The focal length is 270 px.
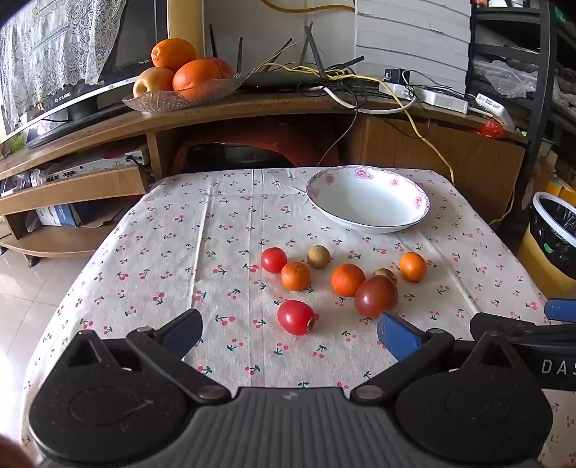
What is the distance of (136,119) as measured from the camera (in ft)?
1.302

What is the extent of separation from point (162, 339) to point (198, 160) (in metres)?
0.497

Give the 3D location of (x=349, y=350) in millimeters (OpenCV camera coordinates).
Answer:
(54, 89, 221)

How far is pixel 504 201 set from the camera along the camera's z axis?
1.699ft

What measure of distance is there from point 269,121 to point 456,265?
47.3cm

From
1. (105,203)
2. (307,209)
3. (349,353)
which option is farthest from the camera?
(105,203)

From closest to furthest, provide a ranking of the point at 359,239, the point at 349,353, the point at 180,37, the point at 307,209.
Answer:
the point at 349,353
the point at 359,239
the point at 307,209
the point at 180,37

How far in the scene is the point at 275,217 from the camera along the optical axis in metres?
0.380

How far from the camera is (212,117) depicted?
0.423 meters

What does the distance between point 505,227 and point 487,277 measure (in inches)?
20.39

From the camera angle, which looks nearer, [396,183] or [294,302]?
[294,302]

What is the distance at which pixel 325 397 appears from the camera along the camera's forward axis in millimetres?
58

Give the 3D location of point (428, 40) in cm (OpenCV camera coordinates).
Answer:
(43.1, -64.3, 54.6)

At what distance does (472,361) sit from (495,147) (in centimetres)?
61.8

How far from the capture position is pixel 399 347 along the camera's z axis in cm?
10.7

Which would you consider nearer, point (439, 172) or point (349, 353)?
point (349, 353)

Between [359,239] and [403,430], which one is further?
[359,239]

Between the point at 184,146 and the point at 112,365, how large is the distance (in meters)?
0.522

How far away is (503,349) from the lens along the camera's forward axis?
0.211 ft

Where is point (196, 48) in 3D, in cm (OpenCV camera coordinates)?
(-21.5, -47.2, 46.7)

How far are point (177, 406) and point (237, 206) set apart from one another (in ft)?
1.199

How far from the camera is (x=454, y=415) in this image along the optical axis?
0.044 meters

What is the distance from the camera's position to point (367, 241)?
0.339m
